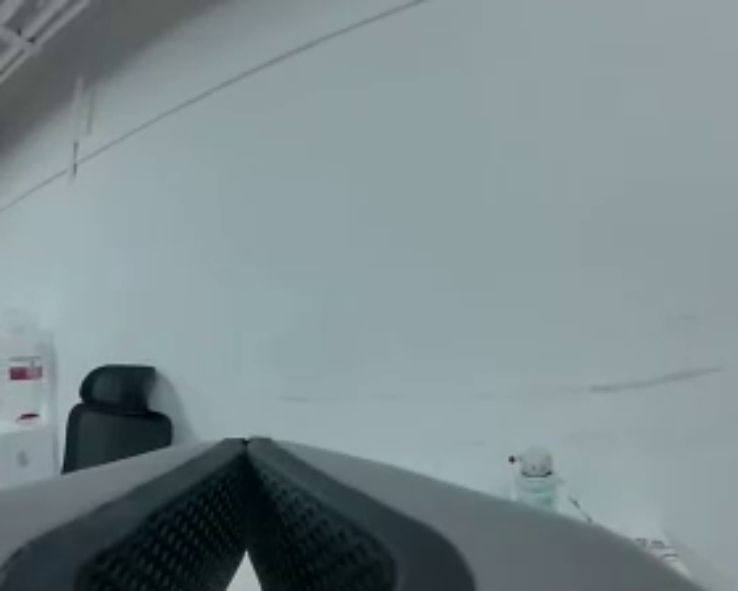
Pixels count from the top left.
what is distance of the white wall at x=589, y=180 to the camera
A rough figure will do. I'd say 900 millimeters.
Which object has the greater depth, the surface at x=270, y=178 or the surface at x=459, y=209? The farther one is the surface at x=270, y=178.
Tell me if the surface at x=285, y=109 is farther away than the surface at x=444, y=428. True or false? True
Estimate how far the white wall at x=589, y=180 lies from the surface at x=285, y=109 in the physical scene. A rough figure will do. Best guess: 896 millimeters.
